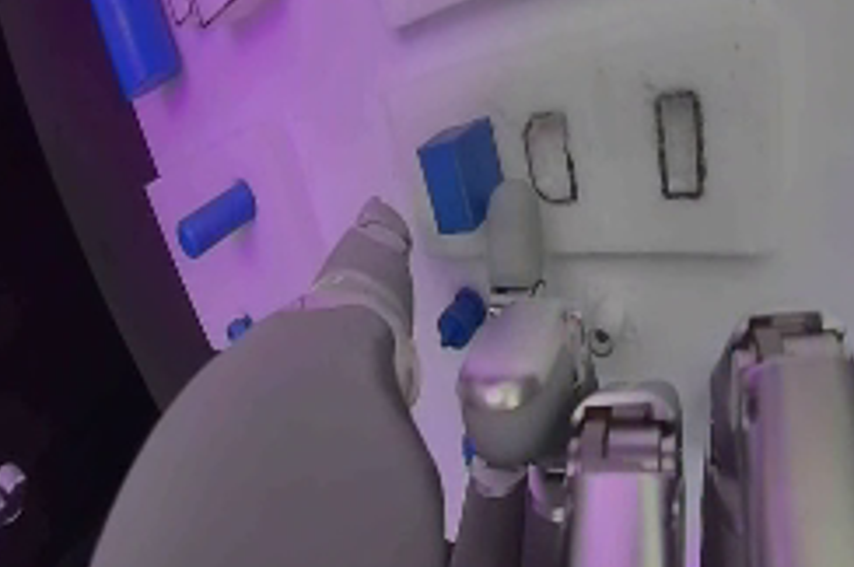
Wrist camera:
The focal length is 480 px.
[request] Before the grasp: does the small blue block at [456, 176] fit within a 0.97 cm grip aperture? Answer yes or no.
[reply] no
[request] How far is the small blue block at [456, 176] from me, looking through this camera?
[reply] about 0.128 m
